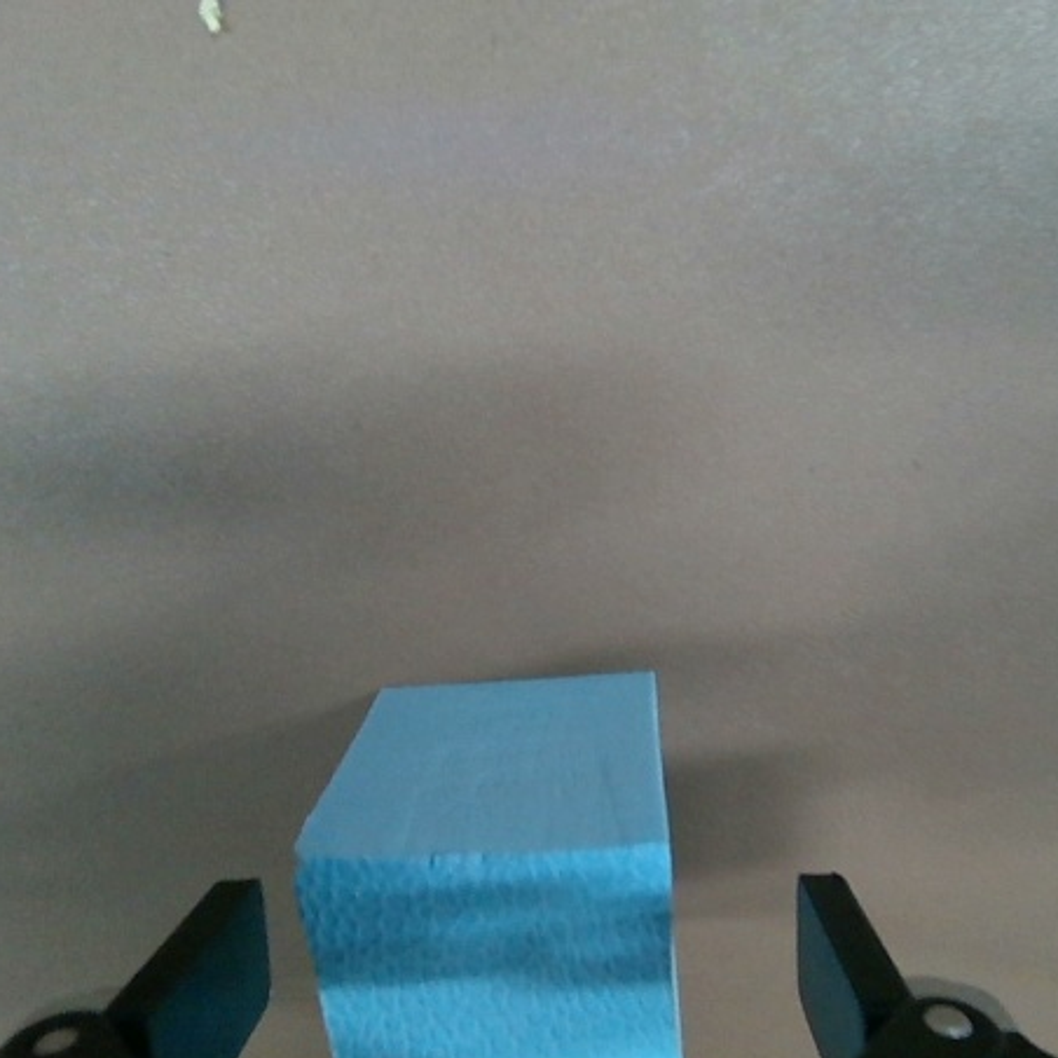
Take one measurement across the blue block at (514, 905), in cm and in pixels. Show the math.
Real size ≈ 5.2 cm
Endpoints: (304, 919), (671, 896)
Apparent size = √((671 - 304)² + (919 - 896)²) = 368 px
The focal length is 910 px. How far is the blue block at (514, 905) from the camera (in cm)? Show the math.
Depth = focal length · real size / apparent size = 910 · 5.2 / 368 = 12.9 cm
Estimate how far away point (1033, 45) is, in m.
0.151
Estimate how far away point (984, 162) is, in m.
0.156
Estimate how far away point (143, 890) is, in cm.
20.4
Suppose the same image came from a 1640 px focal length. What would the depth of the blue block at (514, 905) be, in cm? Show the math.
Depth = focal length · real size / apparent size = 1640 · 5.2 / 368 = 23.2 cm
